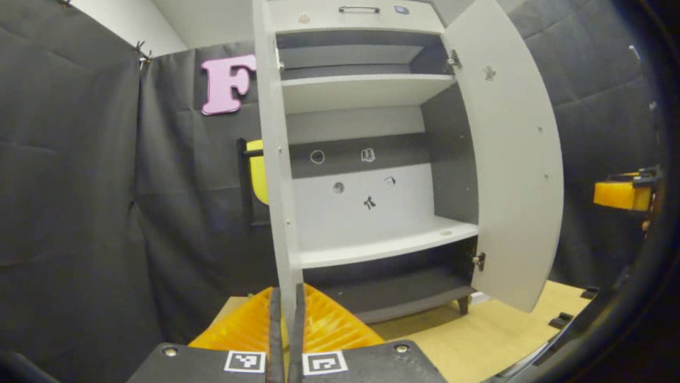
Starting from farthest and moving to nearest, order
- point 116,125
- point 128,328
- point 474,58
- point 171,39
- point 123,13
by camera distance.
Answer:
1. point 171,39
2. point 123,13
3. point 116,125
4. point 128,328
5. point 474,58

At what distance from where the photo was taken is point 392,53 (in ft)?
2.417

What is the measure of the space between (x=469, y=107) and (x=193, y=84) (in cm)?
118.7

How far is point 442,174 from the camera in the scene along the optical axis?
824 millimetres

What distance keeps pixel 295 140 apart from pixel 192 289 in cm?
97.4

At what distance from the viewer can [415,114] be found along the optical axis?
87.1 cm

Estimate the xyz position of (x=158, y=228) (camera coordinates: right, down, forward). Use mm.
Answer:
(-821, 227, 940)

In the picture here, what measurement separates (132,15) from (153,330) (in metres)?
2.624

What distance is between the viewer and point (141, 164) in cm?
90.2

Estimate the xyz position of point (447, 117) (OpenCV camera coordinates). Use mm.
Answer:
(347, -244, 710)

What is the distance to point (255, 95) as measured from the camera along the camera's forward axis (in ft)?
3.417

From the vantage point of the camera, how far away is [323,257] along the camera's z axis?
62.8 centimetres

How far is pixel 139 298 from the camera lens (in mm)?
753

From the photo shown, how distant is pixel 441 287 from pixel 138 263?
1191mm

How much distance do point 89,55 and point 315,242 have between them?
1255 millimetres

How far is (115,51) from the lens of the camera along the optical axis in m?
0.653

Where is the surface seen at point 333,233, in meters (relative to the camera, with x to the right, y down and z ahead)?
(-0.019, 0.164, 0.862)

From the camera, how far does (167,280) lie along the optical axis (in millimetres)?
970

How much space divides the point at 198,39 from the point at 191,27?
0.292 m

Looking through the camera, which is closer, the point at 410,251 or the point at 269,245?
the point at 410,251

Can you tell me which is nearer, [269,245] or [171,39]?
[269,245]

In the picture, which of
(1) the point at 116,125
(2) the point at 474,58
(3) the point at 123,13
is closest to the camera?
(2) the point at 474,58
